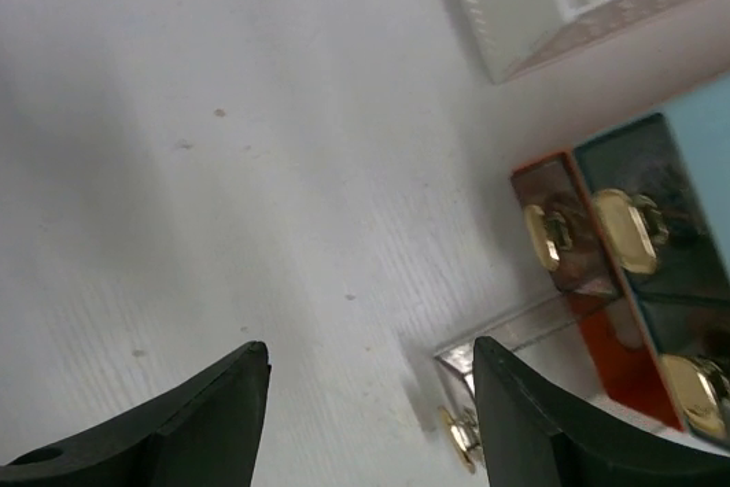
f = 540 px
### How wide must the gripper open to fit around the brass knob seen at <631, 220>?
2.5 cm

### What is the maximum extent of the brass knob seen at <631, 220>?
3.7 cm

